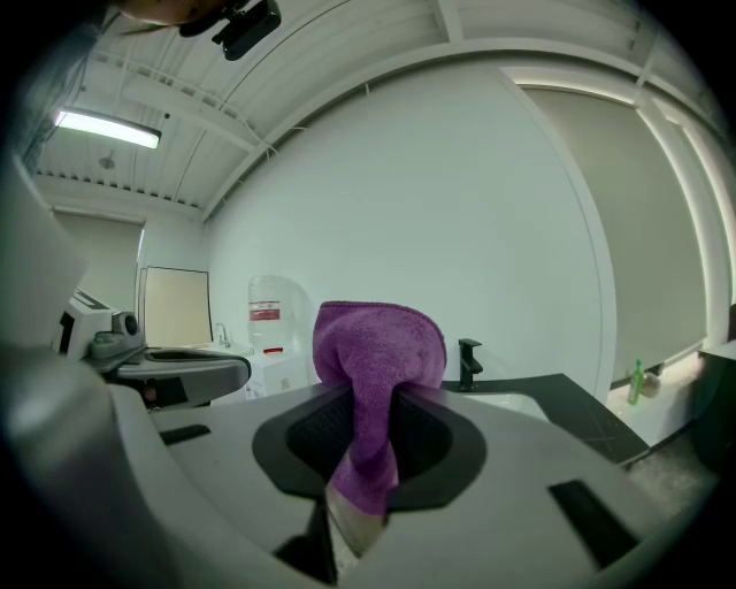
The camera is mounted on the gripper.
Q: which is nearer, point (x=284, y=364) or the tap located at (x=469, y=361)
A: The closer one is the tap located at (x=469, y=361).
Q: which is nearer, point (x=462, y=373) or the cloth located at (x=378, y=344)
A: The closer one is the cloth located at (x=378, y=344).
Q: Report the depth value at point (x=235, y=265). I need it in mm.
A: Looks like 1561 millimetres.
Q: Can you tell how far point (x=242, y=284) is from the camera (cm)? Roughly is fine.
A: Maybe 146 centimetres.
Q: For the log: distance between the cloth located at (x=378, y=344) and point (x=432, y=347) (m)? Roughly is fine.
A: Just about 0.03 metres.
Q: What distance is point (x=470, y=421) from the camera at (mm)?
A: It's about 53 millimetres away.
